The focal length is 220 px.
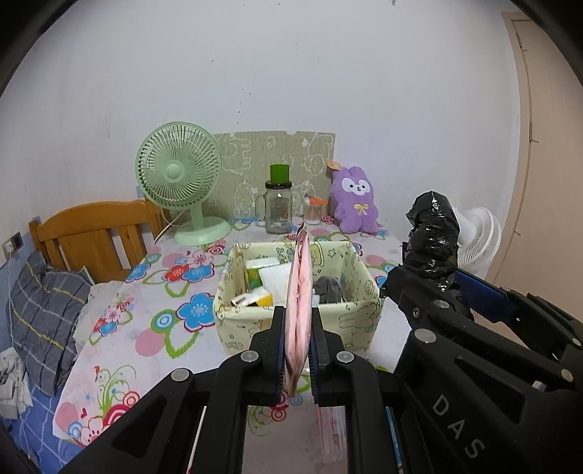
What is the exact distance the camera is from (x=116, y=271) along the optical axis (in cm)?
73.7

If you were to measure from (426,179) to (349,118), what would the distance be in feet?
1.27

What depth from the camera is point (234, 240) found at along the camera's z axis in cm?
58.3

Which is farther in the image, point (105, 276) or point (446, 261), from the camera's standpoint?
point (105, 276)

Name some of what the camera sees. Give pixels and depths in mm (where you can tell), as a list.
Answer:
- wooden headboard (95,233)
- pale yellow fabric basket (361,317): 245 mm
- floral-clothed table (164,292): 389 mm
- flat pink packet (301,292): 101 mm
- purple plush (355,201): 616 mm
- green lid (279,174): 553 mm

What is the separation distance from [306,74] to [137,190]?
679 mm

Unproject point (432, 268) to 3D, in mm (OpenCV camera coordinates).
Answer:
(73, 7, 102)

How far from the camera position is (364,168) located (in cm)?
69.3

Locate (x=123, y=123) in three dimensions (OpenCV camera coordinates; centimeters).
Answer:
(-58.1, -44.8, 49.5)

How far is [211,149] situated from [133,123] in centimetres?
41.7

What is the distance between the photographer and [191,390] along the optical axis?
0.06 m

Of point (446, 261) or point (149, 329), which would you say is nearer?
point (446, 261)

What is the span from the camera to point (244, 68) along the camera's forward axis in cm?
48.9

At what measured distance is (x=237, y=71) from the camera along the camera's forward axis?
49.3 centimetres

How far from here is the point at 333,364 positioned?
0.07m

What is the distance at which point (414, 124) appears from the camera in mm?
620

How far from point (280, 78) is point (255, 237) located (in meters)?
0.49

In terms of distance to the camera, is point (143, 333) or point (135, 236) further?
point (135, 236)
